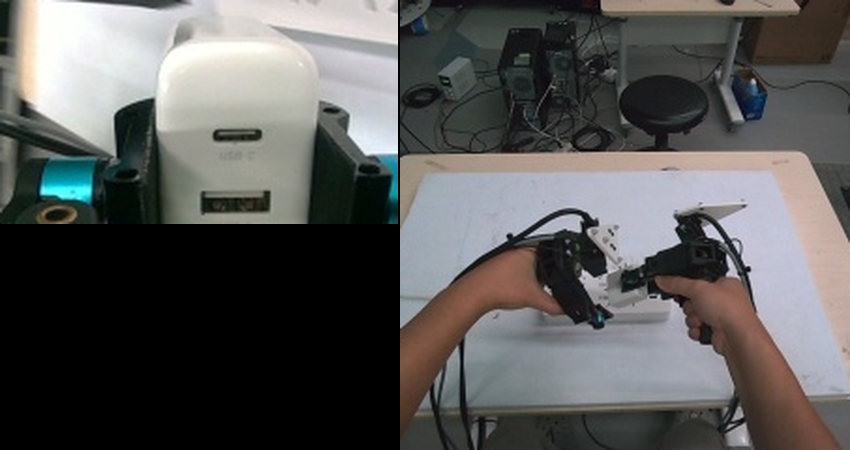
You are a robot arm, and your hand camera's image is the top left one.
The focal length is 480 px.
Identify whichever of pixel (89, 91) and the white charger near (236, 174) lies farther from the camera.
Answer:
Pixel (89, 91).
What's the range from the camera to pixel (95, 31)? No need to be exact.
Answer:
0.43 m.
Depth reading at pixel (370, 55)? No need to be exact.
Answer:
0.24 m.
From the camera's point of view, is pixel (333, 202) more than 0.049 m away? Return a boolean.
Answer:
True
